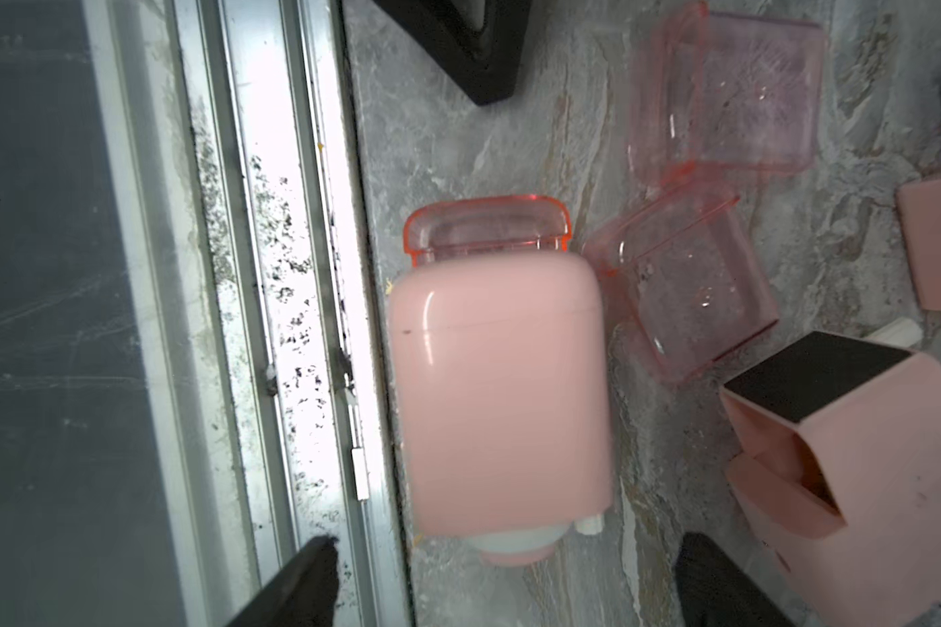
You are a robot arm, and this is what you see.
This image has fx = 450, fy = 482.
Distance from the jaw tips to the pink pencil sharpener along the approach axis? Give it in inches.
1.3
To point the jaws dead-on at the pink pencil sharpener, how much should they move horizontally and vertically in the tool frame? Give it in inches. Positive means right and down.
-0.2, -0.6
